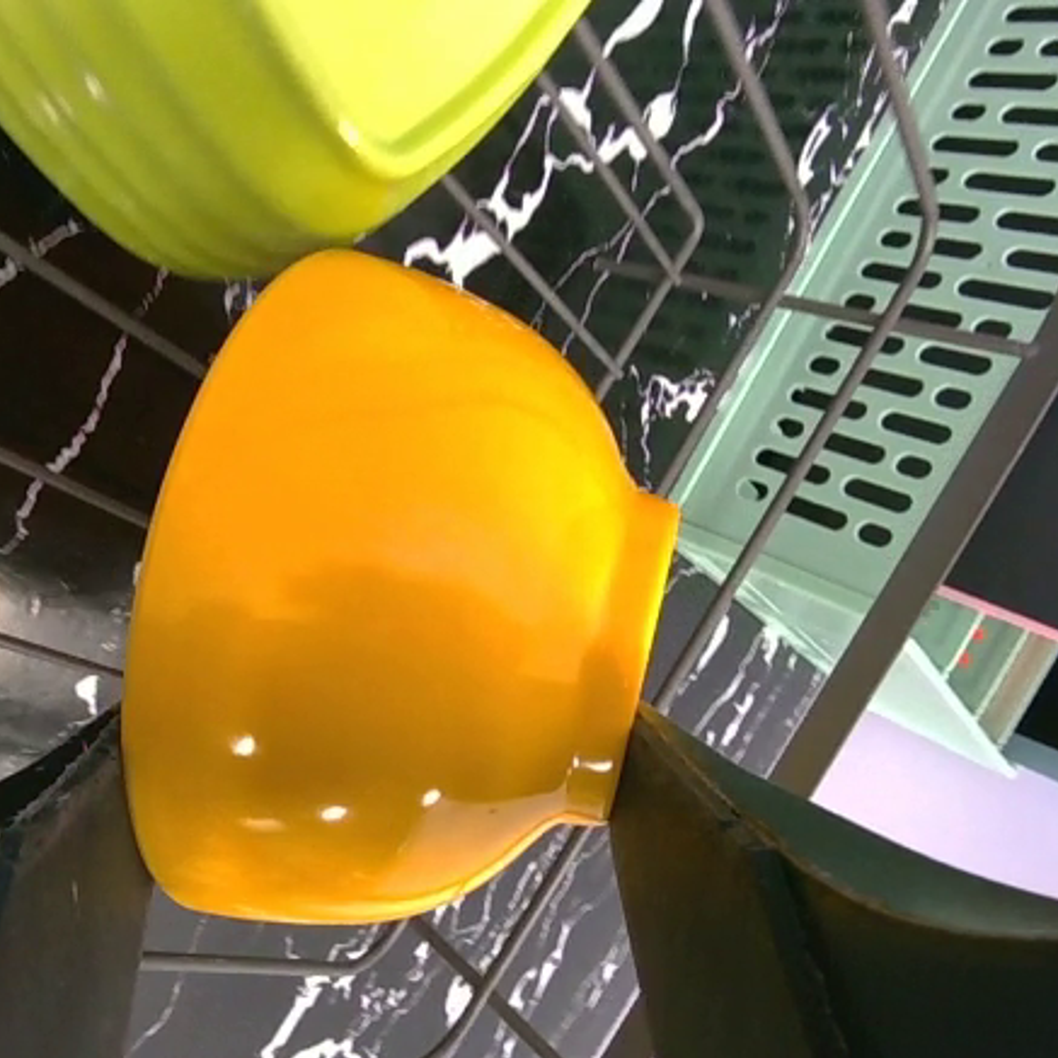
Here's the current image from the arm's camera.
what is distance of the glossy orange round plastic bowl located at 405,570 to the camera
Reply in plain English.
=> 11.1 cm, roughly.
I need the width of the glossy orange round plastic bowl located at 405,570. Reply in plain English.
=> 6.5 cm or so.
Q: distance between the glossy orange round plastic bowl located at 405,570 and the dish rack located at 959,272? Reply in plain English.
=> That's roughly 28.0 cm.
